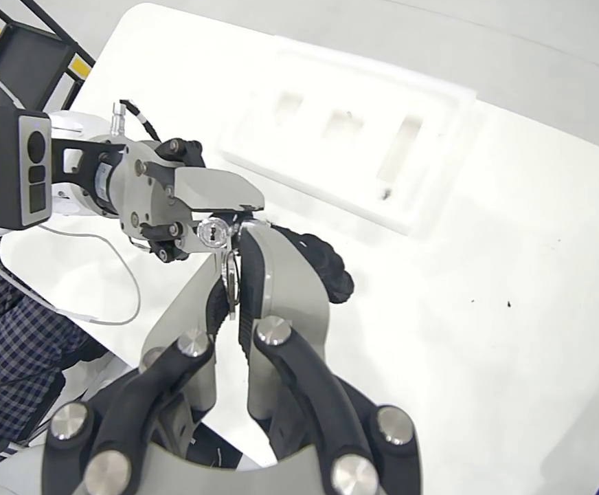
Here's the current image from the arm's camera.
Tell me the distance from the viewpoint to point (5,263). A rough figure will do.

21 inches

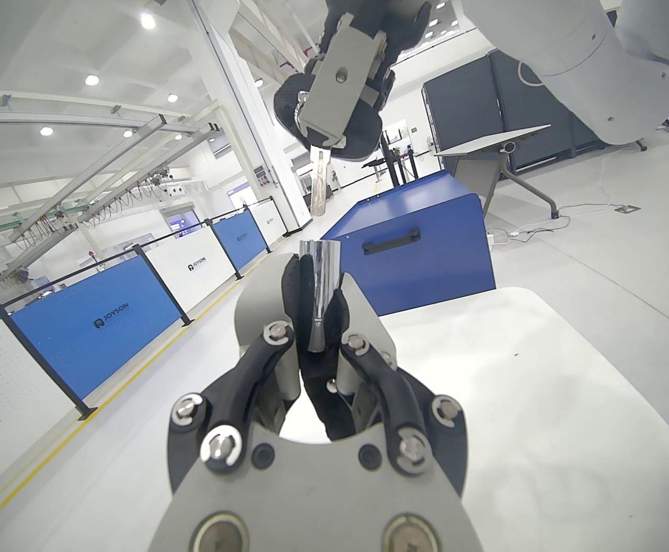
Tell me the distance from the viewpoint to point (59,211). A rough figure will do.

171 inches

